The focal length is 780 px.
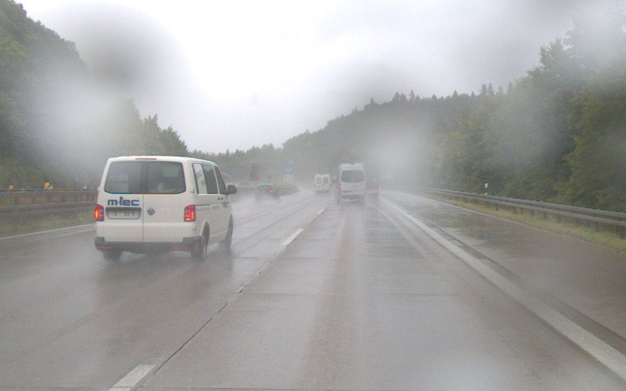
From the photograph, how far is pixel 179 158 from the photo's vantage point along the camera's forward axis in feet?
43.2

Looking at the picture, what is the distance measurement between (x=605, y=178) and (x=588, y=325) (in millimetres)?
26367

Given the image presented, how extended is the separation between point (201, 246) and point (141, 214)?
1.60m

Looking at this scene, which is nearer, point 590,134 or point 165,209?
point 165,209

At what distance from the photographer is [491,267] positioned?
1347 centimetres

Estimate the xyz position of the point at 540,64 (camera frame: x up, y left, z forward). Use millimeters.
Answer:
(7235, -13223, 44760)

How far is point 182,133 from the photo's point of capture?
516 inches

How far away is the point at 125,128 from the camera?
12927 mm

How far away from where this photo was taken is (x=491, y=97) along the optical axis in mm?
64896

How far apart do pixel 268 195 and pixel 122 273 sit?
4750 centimetres

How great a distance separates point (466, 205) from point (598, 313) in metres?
33.9

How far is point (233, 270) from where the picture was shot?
13038 mm

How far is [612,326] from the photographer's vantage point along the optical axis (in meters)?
8.11

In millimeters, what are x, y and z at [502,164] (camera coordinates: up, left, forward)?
(2219, -14195, 57865)

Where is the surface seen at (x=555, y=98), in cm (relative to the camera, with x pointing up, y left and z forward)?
(482, -1262, 4009)

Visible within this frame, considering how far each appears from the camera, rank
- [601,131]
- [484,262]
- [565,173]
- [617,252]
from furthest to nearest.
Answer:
[565,173]
[601,131]
[617,252]
[484,262]

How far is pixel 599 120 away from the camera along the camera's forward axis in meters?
32.8

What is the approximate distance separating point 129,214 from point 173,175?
0.93 metres

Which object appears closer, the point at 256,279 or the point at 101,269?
the point at 256,279

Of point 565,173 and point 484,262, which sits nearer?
point 484,262

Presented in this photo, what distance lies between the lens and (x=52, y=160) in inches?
510

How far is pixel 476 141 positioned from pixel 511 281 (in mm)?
54931

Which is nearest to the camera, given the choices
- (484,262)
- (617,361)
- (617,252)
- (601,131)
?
(617,361)
